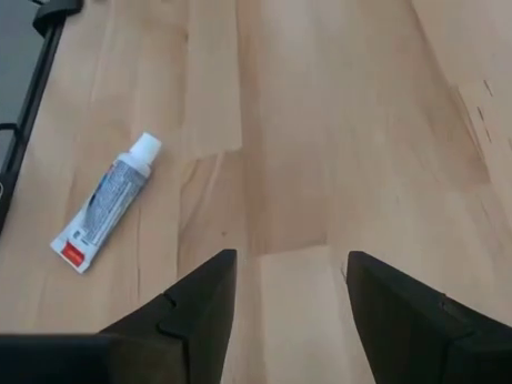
1. Report x, y, z in cm for the white toothpaste tube, relative to the camera, with axes x right, y down, z forward.
(-12.5, 2.8, 23.7)
